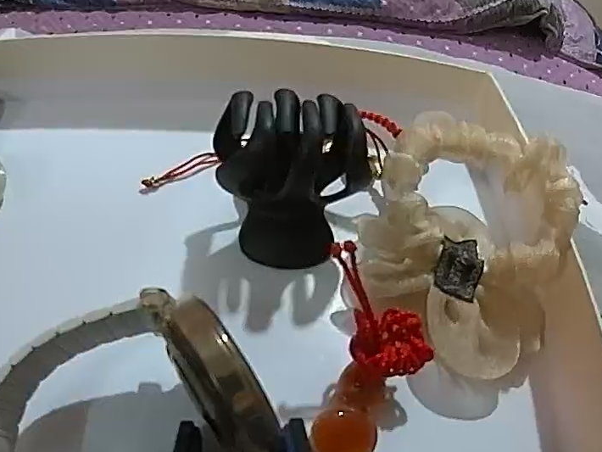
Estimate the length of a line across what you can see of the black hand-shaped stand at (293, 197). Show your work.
True size: about 5.6 cm
Edge pixels: (287, 89), (298, 268)
Size in the image = sqrt((298 - 287)^2 + (268 - 89)^2) = 179 px
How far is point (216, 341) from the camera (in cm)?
10.5
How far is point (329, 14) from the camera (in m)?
0.80
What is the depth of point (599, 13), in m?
1.68
